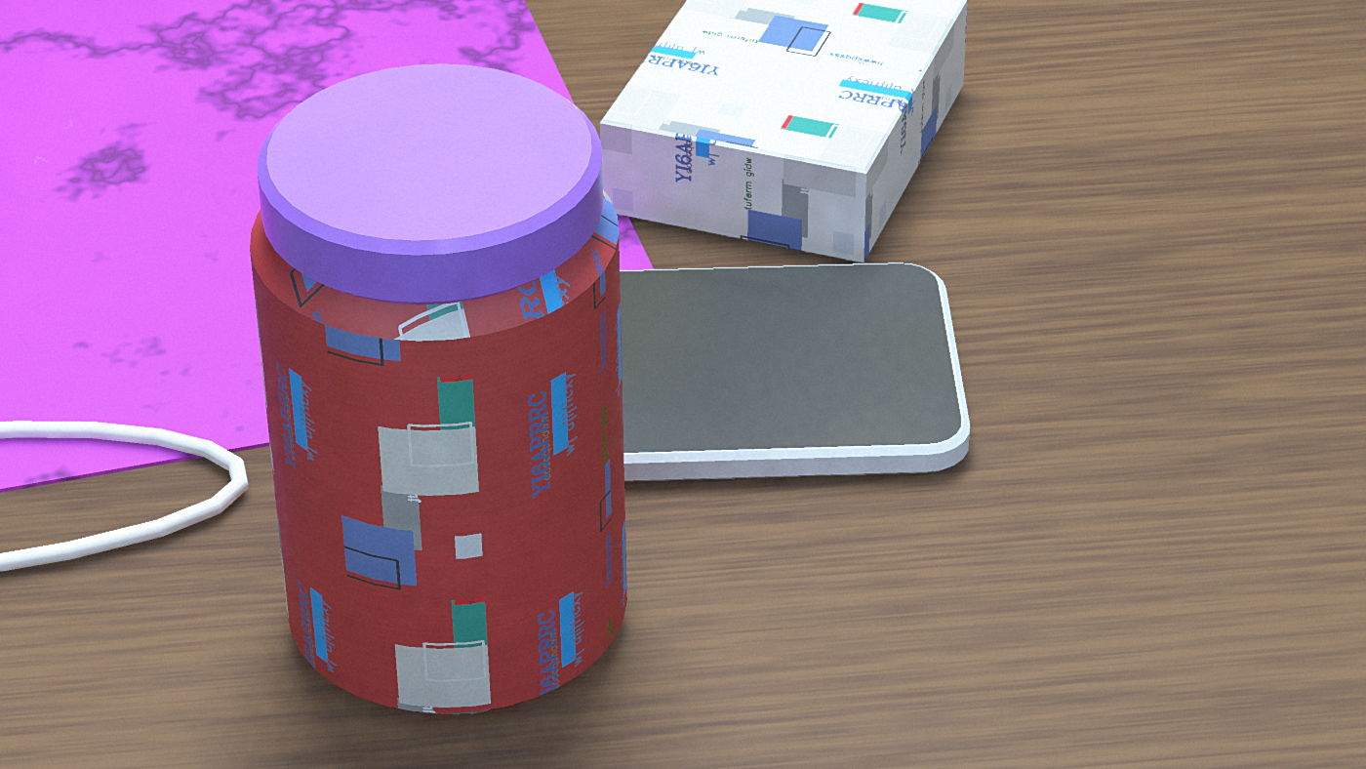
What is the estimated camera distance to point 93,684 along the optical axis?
2.369ft

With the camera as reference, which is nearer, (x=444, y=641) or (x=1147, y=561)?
(x=444, y=641)

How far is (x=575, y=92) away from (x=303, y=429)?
0.851 ft

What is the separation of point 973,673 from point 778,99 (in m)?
0.192

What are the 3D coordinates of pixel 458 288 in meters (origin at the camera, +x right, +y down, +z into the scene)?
(-0.043, -0.018, 0.644)

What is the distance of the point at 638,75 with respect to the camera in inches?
34.02

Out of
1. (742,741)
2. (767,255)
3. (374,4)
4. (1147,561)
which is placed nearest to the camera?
(742,741)

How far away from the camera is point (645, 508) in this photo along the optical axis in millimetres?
769

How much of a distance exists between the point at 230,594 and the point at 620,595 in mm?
90

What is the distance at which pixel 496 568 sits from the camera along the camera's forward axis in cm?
68.4

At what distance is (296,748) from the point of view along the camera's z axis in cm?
70.6

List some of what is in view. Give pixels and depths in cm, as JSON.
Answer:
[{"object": "jar", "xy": [443, 385], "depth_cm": 65.4}]

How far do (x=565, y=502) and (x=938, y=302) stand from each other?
0.164 metres

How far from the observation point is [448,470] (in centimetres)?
66.7

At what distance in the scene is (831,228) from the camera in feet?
2.760

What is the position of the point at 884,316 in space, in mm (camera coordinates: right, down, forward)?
(49, -16, 813)

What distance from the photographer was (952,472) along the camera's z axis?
0.779m

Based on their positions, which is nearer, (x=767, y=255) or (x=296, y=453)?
(x=296, y=453)
